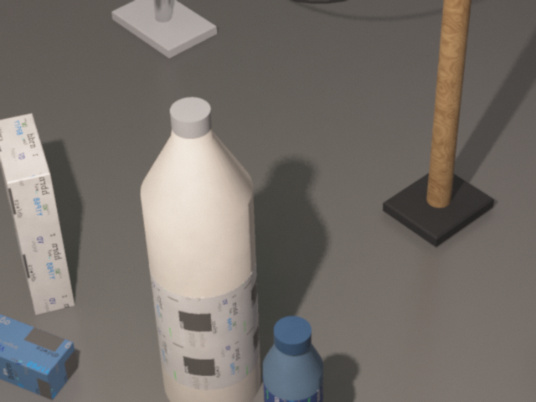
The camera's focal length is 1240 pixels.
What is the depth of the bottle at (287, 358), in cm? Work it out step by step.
Actual size ≈ 4.6 cm
Endpoints: (265, 358), (322, 358)
Apparent size = 322 - 265 = 57 px
Distance = focal length * actual size / apparent size = 1240 * 4.6 / 57 = 100.1 cm
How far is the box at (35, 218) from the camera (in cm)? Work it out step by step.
Actual size ≈ 19.0 cm
Endpoints: (14, 118), (55, 309)
Apparent size = sqrt((55 - 14)^2 + (309 - 118)^2) = 195 px
Distance = focal length * actual size / apparent size = 1240 * 19.0 / 195 = 120.8 cm
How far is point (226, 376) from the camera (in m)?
1.061
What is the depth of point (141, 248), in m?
1.257
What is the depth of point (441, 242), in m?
1.248
